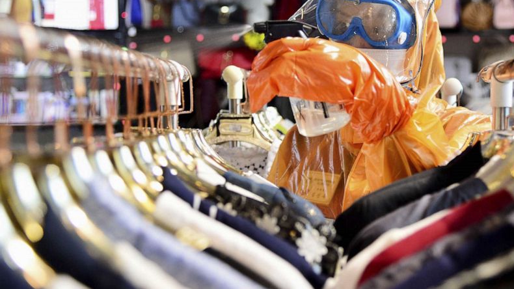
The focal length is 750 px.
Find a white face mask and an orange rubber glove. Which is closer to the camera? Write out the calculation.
White face mask: at (388, 59), depth ≈ 143.3 cm
Orange rubber glove: at (331, 83), depth ≈ 117.7 cm
Depths: 117.7 < 143.3
Closer: orange rubber glove
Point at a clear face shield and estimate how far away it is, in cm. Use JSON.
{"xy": [369, 23], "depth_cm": 143.0}
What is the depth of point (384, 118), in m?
1.242
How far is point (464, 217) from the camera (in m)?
0.868
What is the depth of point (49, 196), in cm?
81.2
